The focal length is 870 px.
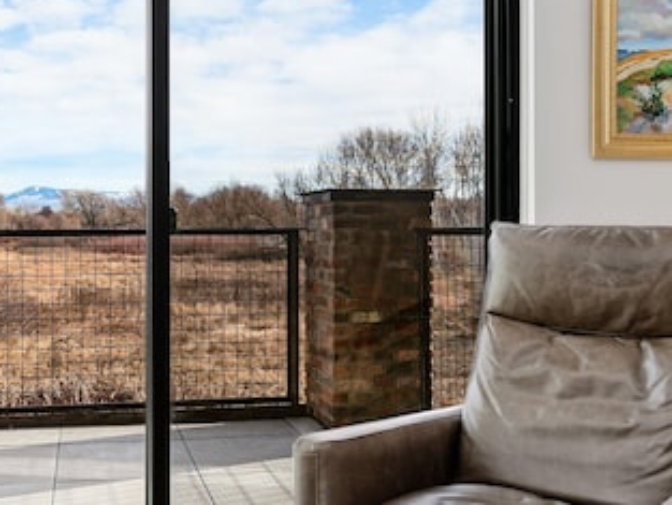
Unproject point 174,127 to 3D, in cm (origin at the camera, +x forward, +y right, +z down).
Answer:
(276, -52, -40)

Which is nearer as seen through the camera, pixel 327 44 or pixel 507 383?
pixel 507 383

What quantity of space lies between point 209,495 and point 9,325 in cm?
145

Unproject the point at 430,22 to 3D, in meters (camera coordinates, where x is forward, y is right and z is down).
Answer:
(3.06, 0.32, -0.80)

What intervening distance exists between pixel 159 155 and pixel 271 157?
1.26 feet

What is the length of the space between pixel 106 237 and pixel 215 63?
1.07 meters

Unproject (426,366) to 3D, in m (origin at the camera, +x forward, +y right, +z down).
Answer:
(3.11, 0.30, 0.39)

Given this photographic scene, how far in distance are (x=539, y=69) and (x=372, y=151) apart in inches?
24.4

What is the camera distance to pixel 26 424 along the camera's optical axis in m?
3.77

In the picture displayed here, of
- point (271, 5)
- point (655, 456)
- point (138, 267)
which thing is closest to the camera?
point (655, 456)

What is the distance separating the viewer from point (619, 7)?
10.1ft

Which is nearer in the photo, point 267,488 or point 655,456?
point 655,456

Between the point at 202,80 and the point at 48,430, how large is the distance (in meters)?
1.85

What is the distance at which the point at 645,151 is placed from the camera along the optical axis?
10.2 ft

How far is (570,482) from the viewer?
7.04 feet

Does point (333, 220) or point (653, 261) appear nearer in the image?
point (653, 261)

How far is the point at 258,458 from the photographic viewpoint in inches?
120

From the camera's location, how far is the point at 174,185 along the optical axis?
9.11ft

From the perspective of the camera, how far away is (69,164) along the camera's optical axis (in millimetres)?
3273

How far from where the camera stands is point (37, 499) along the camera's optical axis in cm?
308

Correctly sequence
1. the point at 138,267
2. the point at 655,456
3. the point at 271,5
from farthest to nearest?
the point at 138,267, the point at 271,5, the point at 655,456

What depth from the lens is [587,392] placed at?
221cm

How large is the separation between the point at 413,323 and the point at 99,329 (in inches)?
58.8
